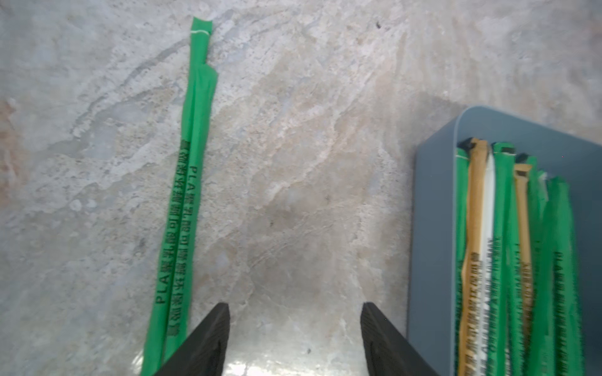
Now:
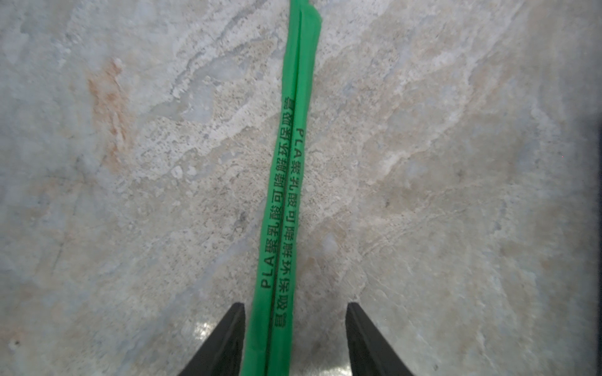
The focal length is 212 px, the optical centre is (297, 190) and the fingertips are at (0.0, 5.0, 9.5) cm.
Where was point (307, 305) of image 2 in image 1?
[202, 314]
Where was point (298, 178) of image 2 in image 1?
[191, 207]
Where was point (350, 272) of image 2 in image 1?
[240, 282]
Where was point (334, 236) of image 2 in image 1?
[226, 253]
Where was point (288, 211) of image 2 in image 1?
[181, 236]
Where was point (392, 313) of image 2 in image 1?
[275, 312]
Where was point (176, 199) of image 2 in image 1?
[74, 230]
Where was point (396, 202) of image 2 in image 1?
[279, 222]
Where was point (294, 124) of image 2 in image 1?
[189, 162]
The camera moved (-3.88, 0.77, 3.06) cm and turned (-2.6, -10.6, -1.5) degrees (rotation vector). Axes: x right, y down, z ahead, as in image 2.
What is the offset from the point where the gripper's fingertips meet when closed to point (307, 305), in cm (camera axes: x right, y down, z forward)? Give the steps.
Match in image 1: (202, 314)
Lens distortion: small
Corrected for the turn = (202, 314) rotated by (2.6, 10.6, 1.5) degrees = (245, 292)
Shift in x = 245 − 307 = -62 px
Pixels from centre = 245 − 297 = -52 px
Depth = (focal length × move right − pixels from centre × move ahead) ÷ shift = (212 × (-3.88) − (-52) × 3.06) ÷ (-62) = (-822.56 − (-159.12)) ÷ (-62) = -663.44 ÷ (-62) = 10.7 cm
Right of the camera ≈ 0.5 cm
Down from the camera ≈ 5.5 cm
Offset = (right, down, depth) − fingertips = (0.5, 5.5, 10.7) − (0.0, 5.0, 9.5) = (0.5, 0.5, 1.2) cm
If I closed now, would that point be between the fingertips? maybe
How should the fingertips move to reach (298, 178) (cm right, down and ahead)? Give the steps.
Match in image 1: (191, 207)
Lens distortion: small
Corrected for the turn = (191, 207) rotated by (2.6, 10.6, 1.5) degrees = (236, 194)
Shift in x = 236 − 298 = -62 px
Pixels from centre = 236 − 297 = -61 px
Depth = (focal length × move right − pixels from centre × move ahead) ÷ shift = (212 × (-3.88) − (-61) × 3.06) ÷ (-62) = (-822.56 − (-186.66)) ÷ (-62) = -635.9 ÷ (-62) = 10.3 cm
Right of the camera = (x − centre x) × depth ÷ focal length = (298 − 297) × 10.3 ÷ 212 = 0.0 cm
Down from the camera = (y − centre y) × depth ÷ focal length = (178 − 190) × 10.3 ÷ 212 = -0.6 cm
Offset = (right, down, depth) − fingertips = (0.0, -0.6, 10.3) − (0.0, 5.0, 9.5) = (0.0, -5.6, 0.8) cm
If I closed now, would that point be between the fingertips? no
